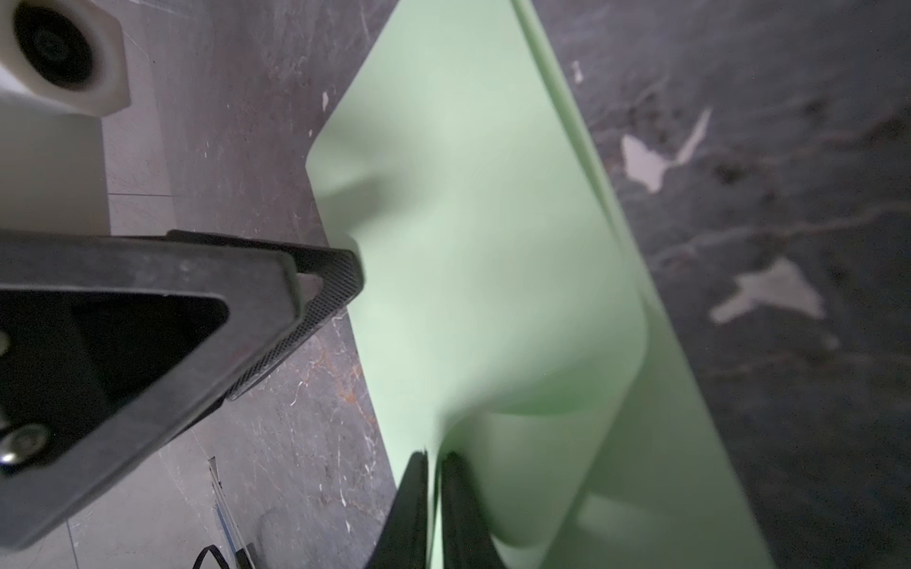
the green sheet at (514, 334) above/below tool axis (wrist cam) ... 0.045 m up
lateral correction for the green sheet ... Right
